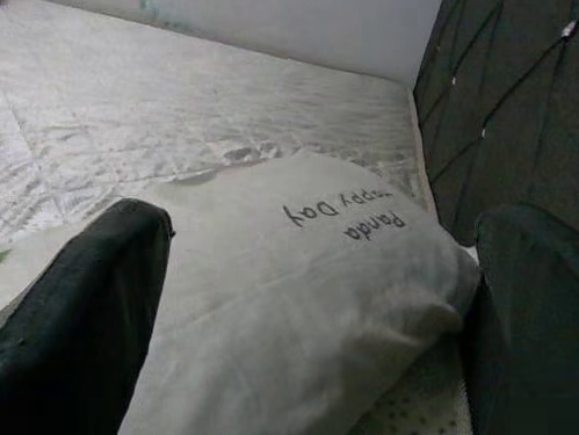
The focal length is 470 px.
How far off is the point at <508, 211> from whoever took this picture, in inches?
3.7 in, roughly.
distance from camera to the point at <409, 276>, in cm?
Around 46.8 cm.
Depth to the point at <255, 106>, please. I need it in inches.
About 41.1 in.
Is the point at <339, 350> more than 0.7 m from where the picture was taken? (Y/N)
N
